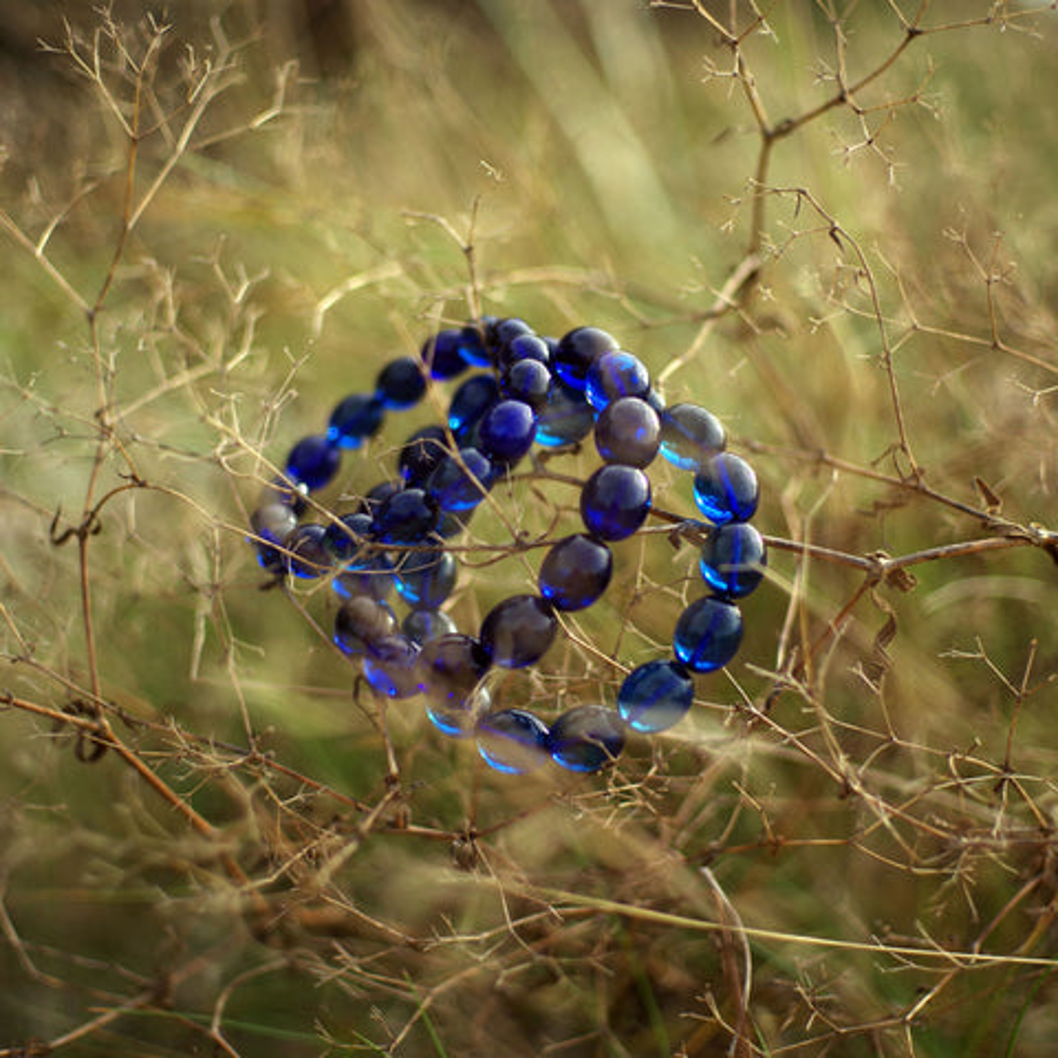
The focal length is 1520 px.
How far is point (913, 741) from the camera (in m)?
0.289
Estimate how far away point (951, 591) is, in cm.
30.6
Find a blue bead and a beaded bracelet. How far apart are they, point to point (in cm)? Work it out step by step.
Blue bead: at (587, 739), depth ≈ 23.1 cm
Beaded bracelet: at (569, 569), depth ≈ 22.4 cm
Offset in the image plane ≈ 2.6 cm
Depth offset = 23.1 − 22.4 = 0.7 cm
Straight-line distance = √(offset in the image plane² + depth offset²) = √(2.6² + 0.7²) = 2.7 cm
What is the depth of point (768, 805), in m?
0.289
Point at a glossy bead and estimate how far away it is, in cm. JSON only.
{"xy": [655, 697], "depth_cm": 22.6}
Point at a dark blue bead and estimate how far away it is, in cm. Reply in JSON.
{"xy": [519, 631], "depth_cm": 22.6}
